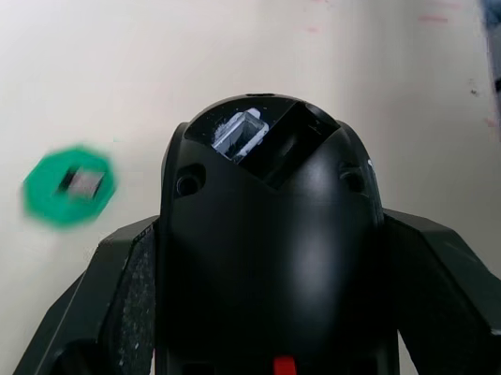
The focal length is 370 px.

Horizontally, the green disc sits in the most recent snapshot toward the left.
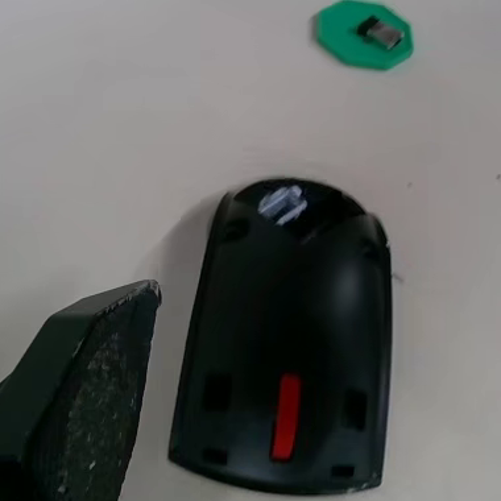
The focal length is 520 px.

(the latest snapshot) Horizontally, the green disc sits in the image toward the right.
